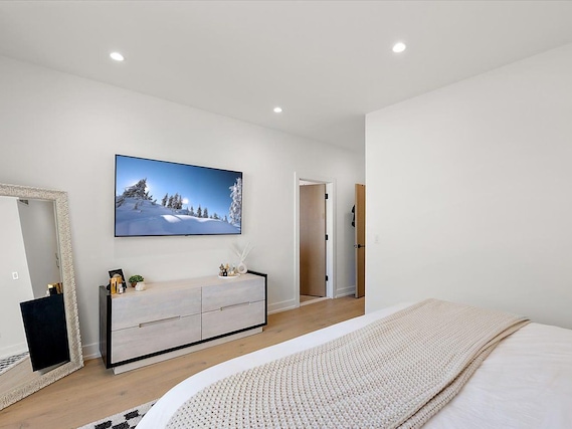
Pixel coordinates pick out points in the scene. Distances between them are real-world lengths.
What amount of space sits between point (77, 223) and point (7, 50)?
1450 mm

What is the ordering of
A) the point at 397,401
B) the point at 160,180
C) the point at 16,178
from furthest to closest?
1. the point at 160,180
2. the point at 16,178
3. the point at 397,401

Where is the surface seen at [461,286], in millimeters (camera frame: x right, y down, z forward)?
(1605, 659, 2612)

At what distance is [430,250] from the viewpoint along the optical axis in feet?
9.35

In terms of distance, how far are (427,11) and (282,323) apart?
341 cm

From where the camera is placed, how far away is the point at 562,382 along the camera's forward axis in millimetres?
1026

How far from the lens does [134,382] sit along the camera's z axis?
7.84 feet

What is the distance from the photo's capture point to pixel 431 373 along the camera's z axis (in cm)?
109

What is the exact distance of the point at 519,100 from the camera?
231 cm

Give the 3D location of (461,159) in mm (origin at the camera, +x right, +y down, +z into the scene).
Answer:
(1624, -509, 2643)

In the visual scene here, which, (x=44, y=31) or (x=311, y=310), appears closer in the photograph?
(x=44, y=31)

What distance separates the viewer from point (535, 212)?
2215 mm

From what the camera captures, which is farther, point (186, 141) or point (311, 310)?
point (311, 310)

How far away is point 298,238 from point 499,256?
259 cm

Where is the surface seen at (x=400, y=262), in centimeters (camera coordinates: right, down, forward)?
(123, 51, 308)

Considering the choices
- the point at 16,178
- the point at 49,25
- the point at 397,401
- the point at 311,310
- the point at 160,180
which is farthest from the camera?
the point at 311,310

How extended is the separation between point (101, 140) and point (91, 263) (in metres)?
1.18

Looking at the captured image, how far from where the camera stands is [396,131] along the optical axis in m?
3.16

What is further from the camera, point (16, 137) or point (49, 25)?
point (16, 137)

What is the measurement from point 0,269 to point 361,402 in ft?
8.66

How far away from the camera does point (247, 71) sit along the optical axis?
2629 millimetres

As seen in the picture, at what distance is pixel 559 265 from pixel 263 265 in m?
3.07

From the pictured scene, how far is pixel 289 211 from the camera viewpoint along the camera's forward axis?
14.2ft
